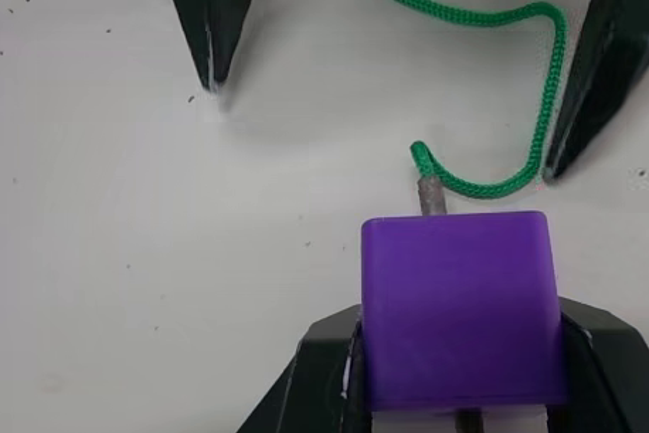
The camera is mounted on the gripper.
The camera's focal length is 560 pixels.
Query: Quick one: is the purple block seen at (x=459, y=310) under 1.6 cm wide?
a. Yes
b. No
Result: b
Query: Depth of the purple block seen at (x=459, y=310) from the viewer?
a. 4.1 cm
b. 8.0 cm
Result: b
